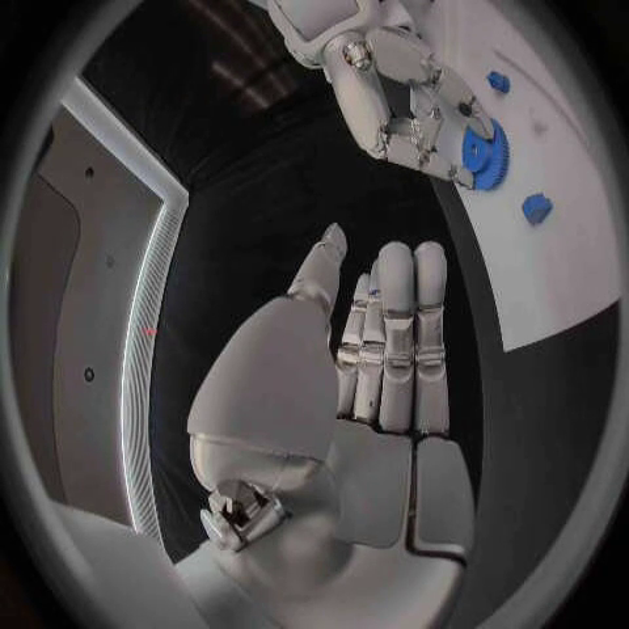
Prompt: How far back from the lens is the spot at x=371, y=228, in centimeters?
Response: 65.7 cm

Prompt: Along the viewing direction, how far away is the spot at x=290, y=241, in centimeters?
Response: 78.4 cm

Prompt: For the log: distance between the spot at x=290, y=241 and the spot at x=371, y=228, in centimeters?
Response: 36.1 cm

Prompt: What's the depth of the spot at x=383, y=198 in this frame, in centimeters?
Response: 68.5 cm

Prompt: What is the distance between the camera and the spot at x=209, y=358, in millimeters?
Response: 758 mm

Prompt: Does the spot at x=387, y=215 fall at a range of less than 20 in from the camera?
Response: No

